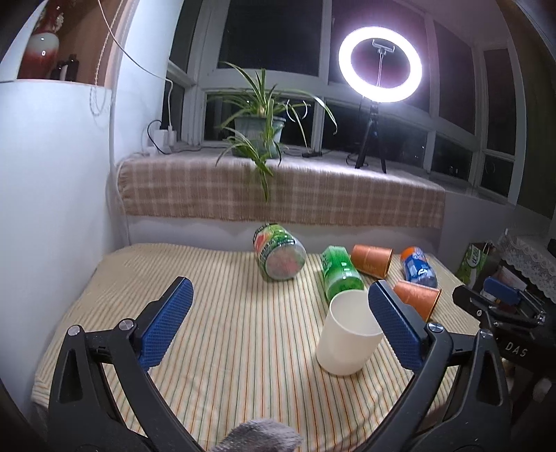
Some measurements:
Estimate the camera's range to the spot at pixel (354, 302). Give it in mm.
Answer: 241 mm
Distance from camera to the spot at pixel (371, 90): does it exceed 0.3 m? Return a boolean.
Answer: True
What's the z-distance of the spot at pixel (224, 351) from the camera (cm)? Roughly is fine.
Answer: 24 cm
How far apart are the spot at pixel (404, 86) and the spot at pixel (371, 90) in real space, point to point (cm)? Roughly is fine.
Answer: 11 cm
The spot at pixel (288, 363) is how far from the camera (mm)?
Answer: 233 mm
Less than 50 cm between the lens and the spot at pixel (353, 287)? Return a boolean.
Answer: True
